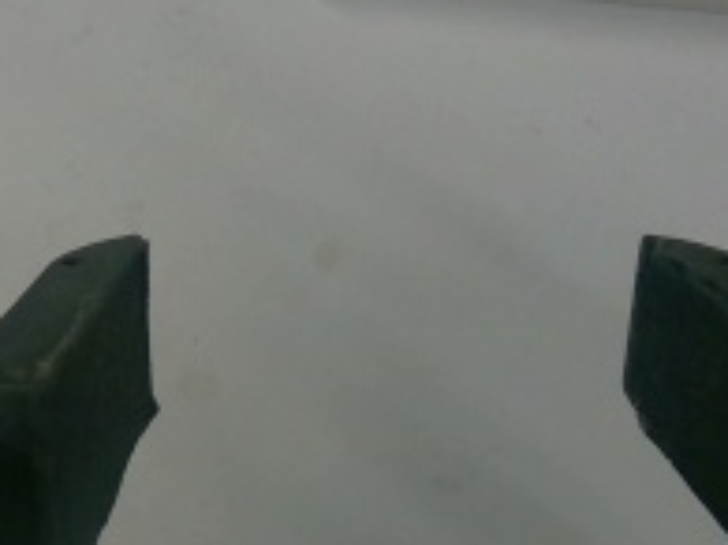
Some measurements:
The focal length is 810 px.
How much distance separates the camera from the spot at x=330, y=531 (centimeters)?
17.2
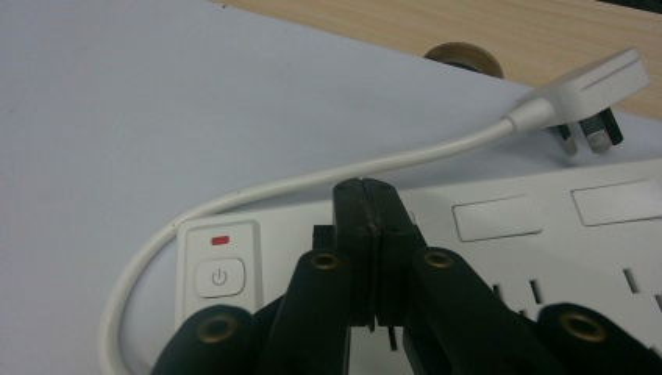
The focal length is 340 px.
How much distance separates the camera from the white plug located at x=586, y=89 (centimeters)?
12.7
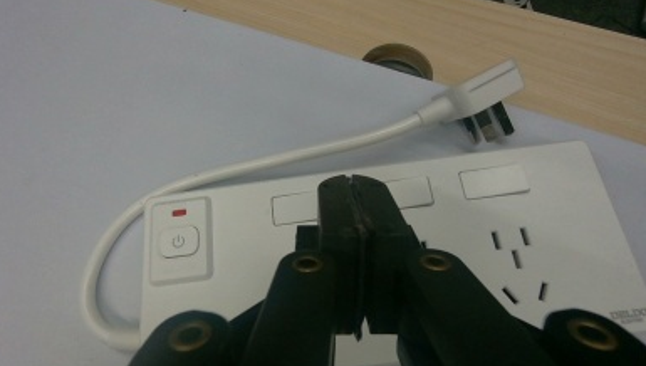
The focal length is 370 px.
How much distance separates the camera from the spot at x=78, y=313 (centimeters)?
18.1
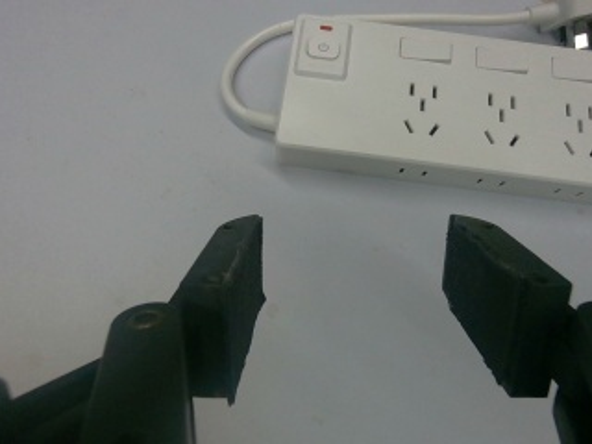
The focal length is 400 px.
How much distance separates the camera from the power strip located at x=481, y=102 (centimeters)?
21.6
